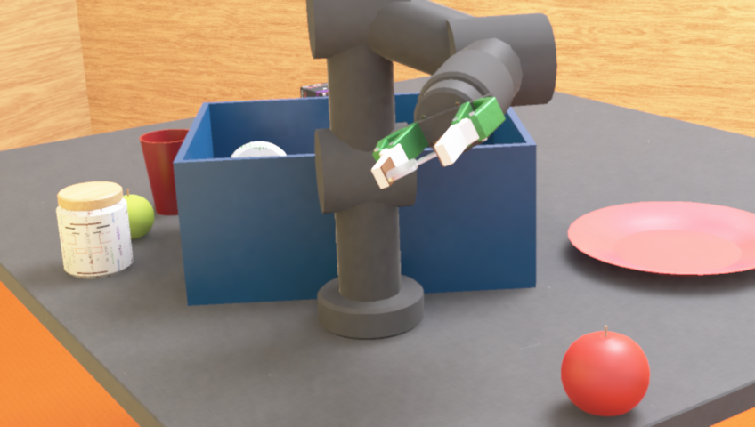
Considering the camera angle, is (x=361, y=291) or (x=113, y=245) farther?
(x=113, y=245)

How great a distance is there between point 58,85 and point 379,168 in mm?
4027

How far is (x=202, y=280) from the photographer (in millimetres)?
1290

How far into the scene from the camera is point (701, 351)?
1.132 metres

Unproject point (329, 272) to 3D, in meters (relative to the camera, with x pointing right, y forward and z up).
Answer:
(-0.054, 1.293, -0.067)

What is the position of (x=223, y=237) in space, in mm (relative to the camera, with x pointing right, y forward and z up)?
(-172, 1275, -27)

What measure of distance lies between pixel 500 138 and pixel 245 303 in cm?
41.2

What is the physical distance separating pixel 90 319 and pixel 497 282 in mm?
461

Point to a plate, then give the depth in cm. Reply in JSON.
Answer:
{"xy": [669, 237], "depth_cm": 143.6}

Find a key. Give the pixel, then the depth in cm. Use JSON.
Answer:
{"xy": [407, 167], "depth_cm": 88.1}

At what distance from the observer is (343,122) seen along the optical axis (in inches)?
45.00

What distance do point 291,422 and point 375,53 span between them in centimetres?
36.5

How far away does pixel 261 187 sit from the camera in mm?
1258

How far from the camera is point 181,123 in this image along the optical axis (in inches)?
84.86

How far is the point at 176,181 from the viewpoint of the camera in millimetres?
1252

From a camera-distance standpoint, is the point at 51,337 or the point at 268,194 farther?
the point at 51,337

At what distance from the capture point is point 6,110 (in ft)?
14.578

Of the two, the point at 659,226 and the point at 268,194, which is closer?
the point at 268,194

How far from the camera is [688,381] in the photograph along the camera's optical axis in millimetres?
1073
